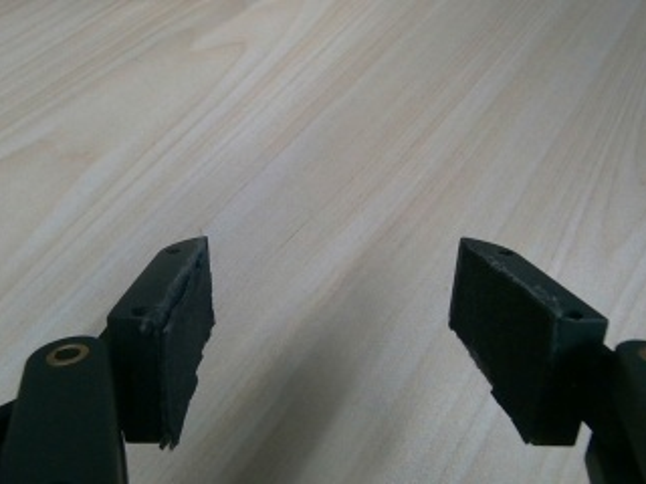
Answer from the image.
How far does the camera sit from the point at <370, 351>?
1: 60.4 cm
2: 6.8 cm
3: 29.2 cm
4: 14.1 cm
4

How far does the camera sit from the point at <481, 170>?
1: 17.8 cm
2: 6.6 cm
3: 10.9 cm
1

How far does the camera sit from the point at <382, 357>?
1: 58.6 cm
2: 119.5 cm
3: 14.1 cm
4: 28.8 cm
3

